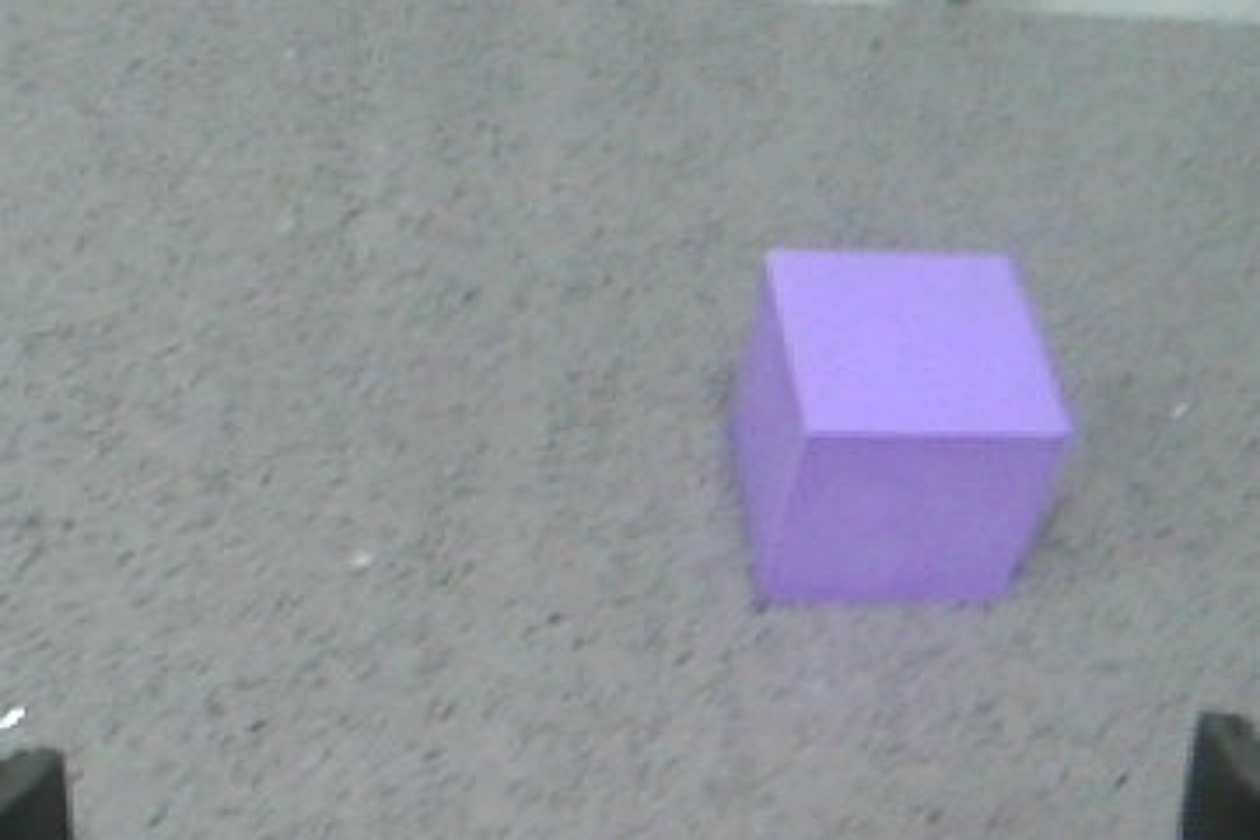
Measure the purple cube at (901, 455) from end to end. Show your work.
True span ≈ 8.3 cm
Opposite edges: (901, 253), (901, 600)
Apparent span = 600 − 253 = 347 px
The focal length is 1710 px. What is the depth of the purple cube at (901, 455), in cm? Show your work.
Distance from the camera = focal length × true span ÷ apparent span = 1710 × 8.3 ÷ 347 = 40.9 cm
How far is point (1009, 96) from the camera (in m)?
0.57
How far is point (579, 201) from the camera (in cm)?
50.9
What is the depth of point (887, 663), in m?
0.40
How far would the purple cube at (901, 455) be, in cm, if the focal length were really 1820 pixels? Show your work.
Distance from the camera = focal length × true span ÷ apparent span = 1820 × 8.3 ÷ 347 = 43.5 cm
